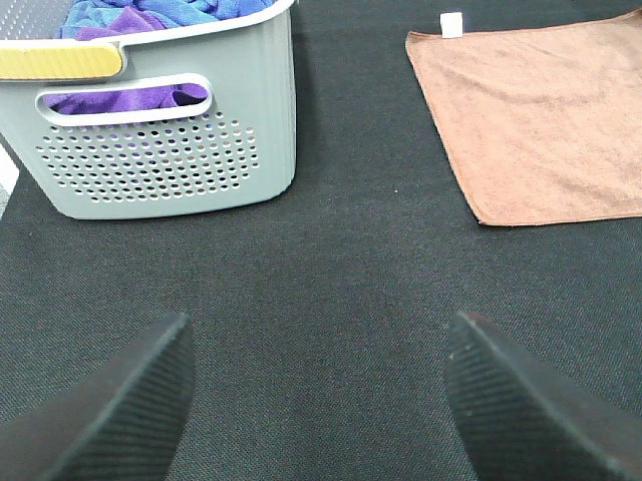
Query: Aligning with the yellow strip. Lateral correction? Vertical correction, in centimetres? Return JSON. Positive means right and up.
Result: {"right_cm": -15, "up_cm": 5}
Query: Determine how far the end effector tips are from the basket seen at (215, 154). (Unit: centimetres) Return JSON.
Result: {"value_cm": 32}
Query: What distance separates the yellow strip from the camera, in centimetres? Return JSON.
Result: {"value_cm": 32}
